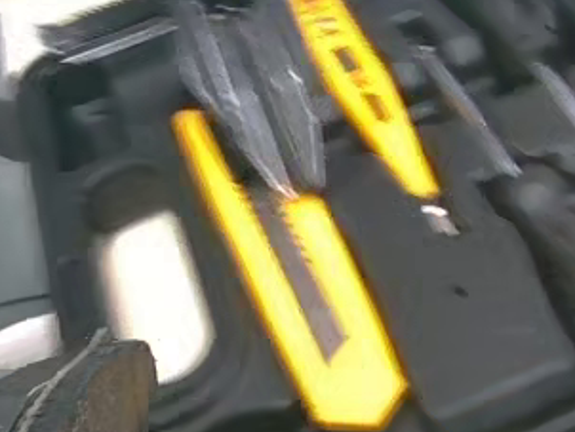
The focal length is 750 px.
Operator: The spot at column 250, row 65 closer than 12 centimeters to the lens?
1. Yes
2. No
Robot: 2
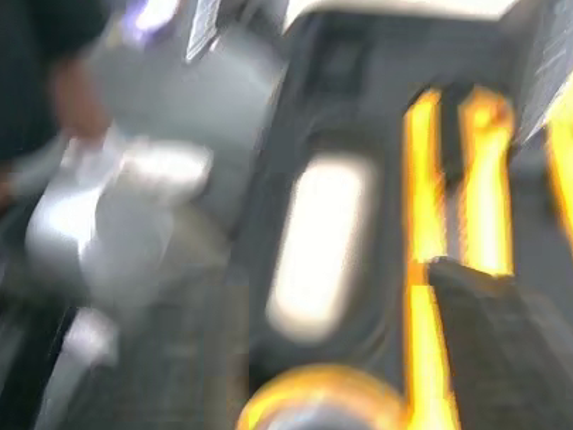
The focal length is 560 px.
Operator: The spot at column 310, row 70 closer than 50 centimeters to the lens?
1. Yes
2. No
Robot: 1
